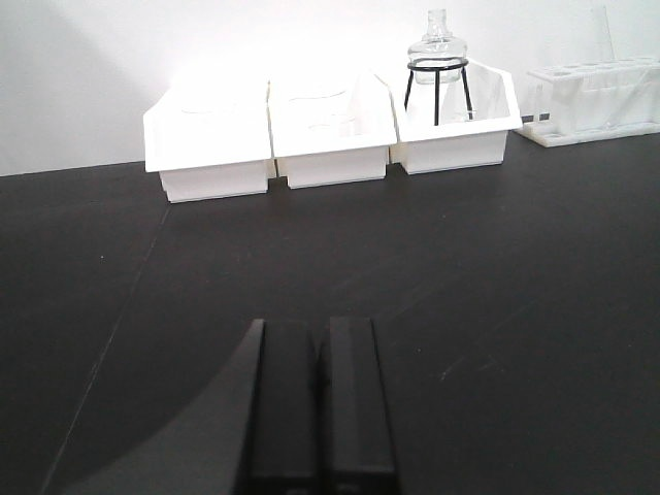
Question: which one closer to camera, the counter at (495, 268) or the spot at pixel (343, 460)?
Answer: The spot at pixel (343, 460)

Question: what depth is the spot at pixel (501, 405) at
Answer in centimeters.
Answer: 30.6cm

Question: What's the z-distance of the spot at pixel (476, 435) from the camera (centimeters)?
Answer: 28.7cm

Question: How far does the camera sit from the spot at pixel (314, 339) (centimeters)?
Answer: 37.6cm

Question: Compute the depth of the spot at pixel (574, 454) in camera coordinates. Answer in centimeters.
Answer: 27.1cm

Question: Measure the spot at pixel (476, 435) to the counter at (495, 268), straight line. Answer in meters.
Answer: 0.187m

